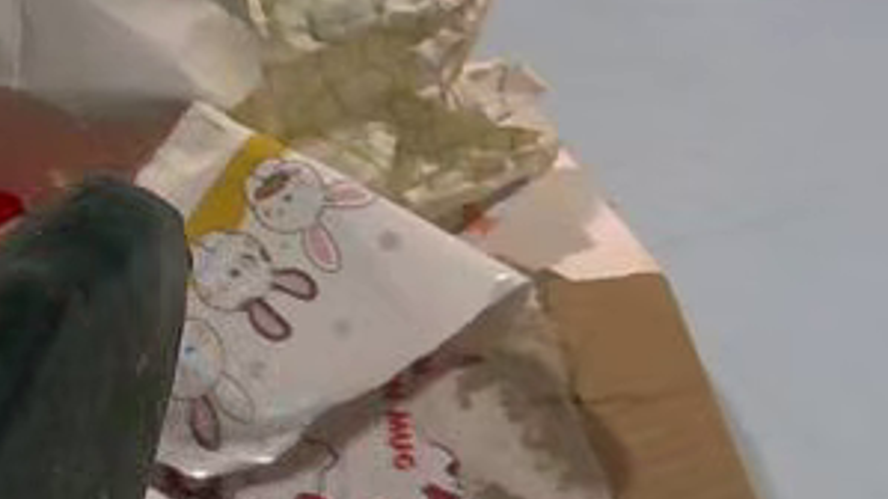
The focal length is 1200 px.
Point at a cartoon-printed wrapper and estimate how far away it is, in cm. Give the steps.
Position in the image: (328, 289)
Edges: (193, 477), (355, 186)
Apparent size = sqrt((355 - 193)**2 + (477 - 186)**2) = 333 px
True size ~ 6.0 cm
Distance from the camera = focal length * true size / apparent size = 1200 * 6.0 / 333 = 21.6 cm
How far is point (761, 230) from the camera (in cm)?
37.4
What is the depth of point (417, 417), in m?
0.245
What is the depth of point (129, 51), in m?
0.235
